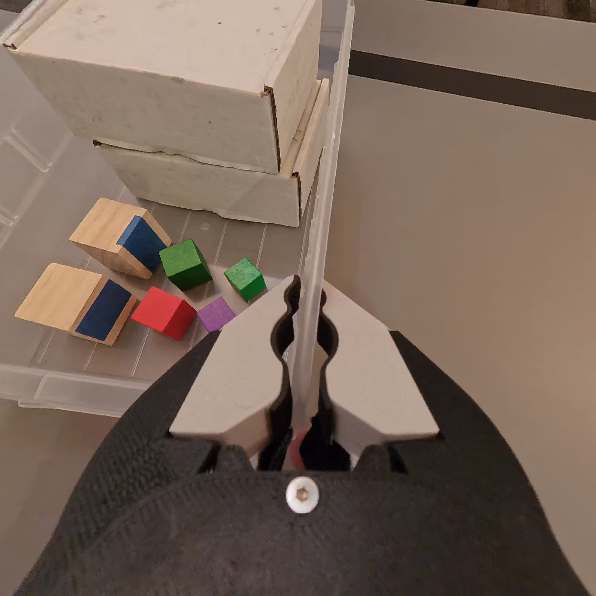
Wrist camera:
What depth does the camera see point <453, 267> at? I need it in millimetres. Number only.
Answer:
217
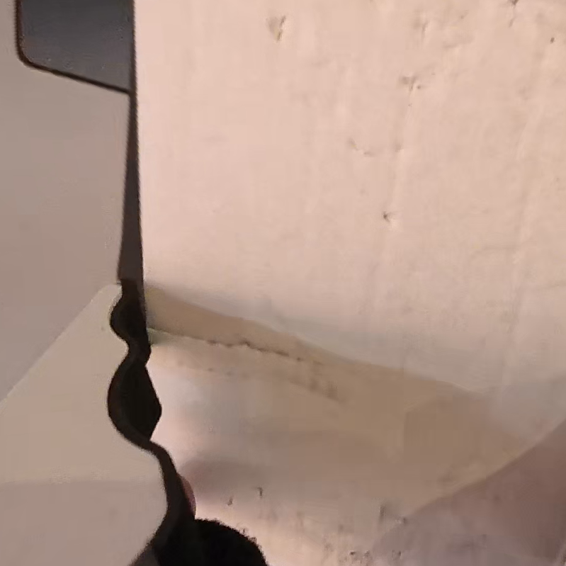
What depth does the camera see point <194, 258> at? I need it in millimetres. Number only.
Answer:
122
